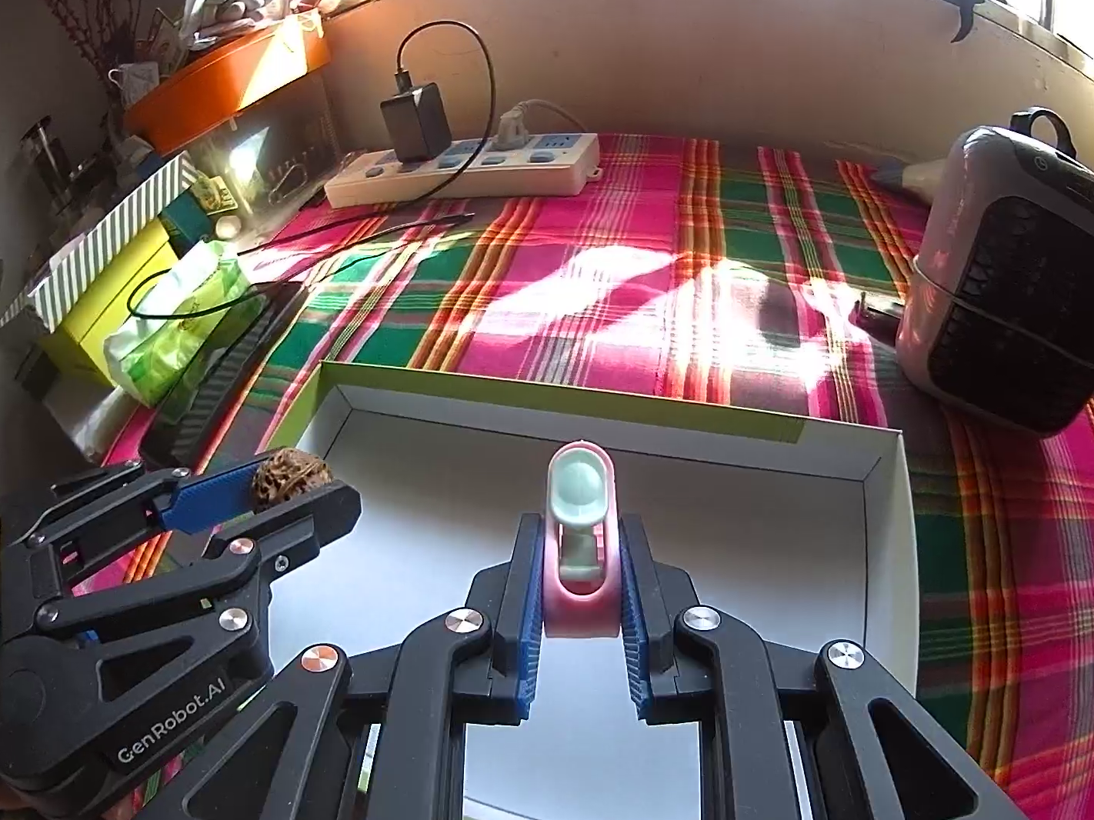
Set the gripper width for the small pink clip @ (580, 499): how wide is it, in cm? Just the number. 1.7
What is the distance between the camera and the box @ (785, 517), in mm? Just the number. 161
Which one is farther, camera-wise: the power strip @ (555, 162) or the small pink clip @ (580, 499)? power strip
